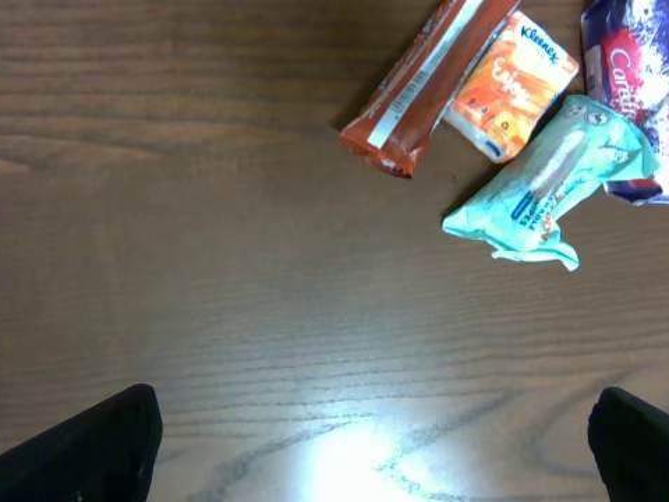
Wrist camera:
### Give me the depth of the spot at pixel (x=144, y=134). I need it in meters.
About 0.283 meters from the camera.

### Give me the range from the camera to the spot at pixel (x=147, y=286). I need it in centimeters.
Maybe 28.3 centimeters.

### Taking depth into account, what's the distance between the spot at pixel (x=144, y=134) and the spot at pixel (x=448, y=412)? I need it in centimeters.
I get 25.9 centimeters.

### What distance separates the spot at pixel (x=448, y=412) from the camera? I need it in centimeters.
About 29.2 centimeters.

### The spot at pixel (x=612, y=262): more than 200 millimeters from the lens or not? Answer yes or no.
Yes.

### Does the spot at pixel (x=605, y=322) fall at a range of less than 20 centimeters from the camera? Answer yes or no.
No.

